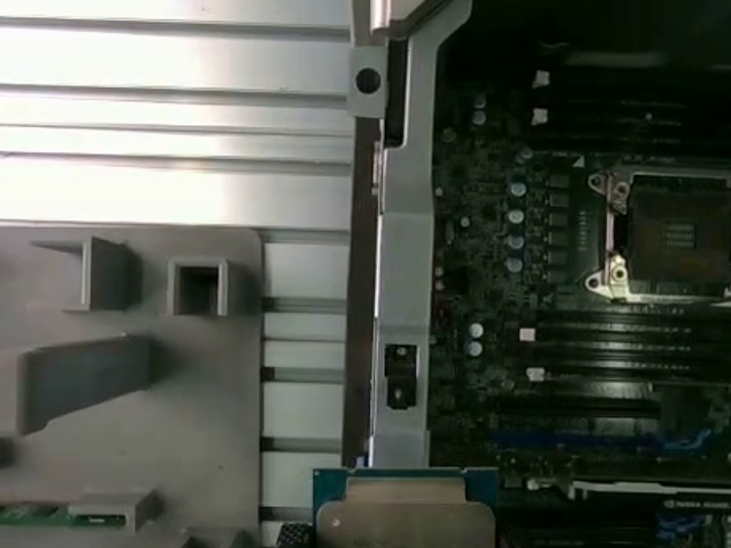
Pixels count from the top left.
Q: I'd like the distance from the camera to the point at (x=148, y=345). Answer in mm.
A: Roughly 356 mm
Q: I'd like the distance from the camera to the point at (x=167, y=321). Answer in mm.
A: Roughly 357 mm
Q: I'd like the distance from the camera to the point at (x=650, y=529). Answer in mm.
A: Roughly 328 mm
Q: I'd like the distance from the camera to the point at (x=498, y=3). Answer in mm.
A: Roughly 279 mm
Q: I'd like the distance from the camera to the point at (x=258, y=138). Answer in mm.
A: Roughly 366 mm
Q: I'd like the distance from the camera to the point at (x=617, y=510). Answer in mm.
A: Roughly 330 mm
